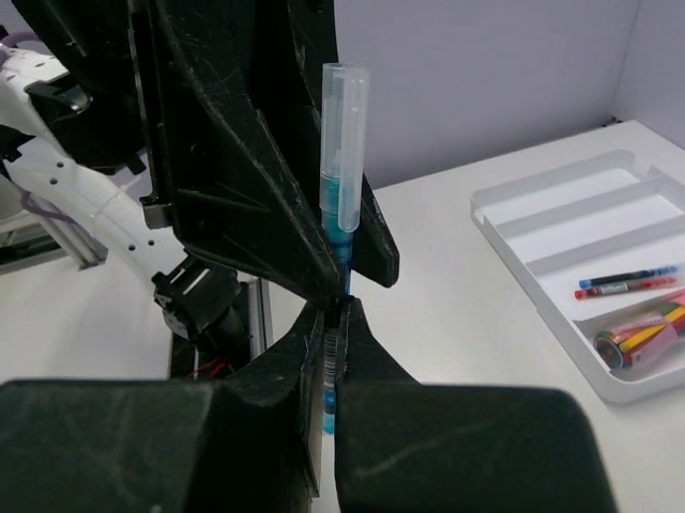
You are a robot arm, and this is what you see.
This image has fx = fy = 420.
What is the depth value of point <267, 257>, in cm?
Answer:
Estimated at 14.6 cm.
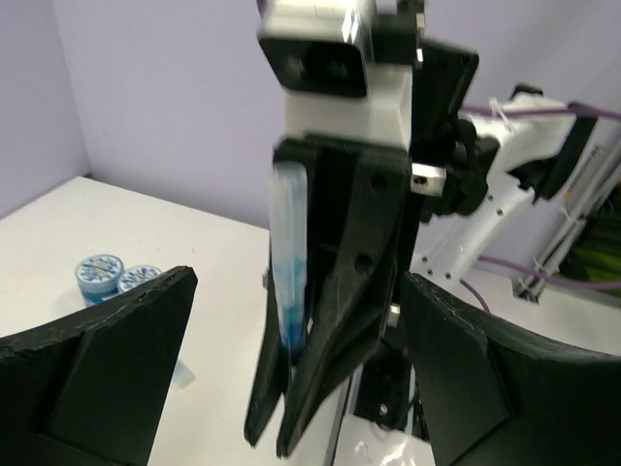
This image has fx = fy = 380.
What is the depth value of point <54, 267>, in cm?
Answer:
Estimated at 63.8 cm.
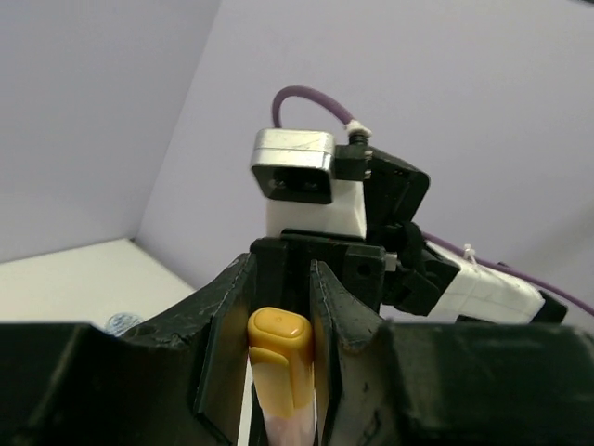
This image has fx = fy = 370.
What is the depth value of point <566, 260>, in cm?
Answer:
Estimated at 63.6 cm.
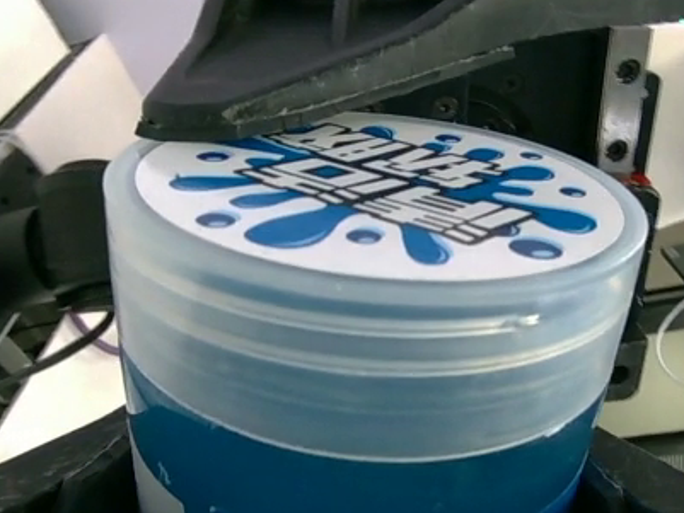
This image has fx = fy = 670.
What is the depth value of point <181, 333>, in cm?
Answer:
Estimated at 6.8 cm.
